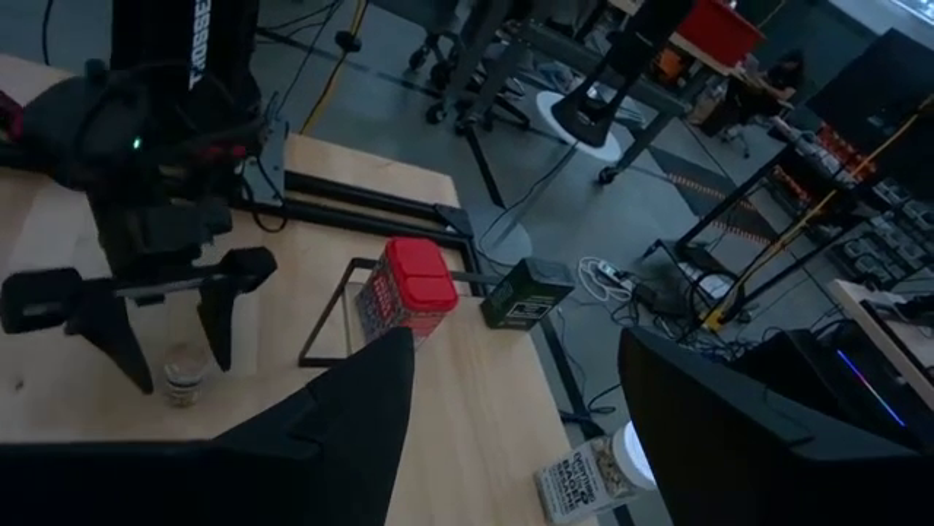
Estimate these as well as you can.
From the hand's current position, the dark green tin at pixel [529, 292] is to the right.
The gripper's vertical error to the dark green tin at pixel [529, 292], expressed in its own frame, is 12.4 cm down.
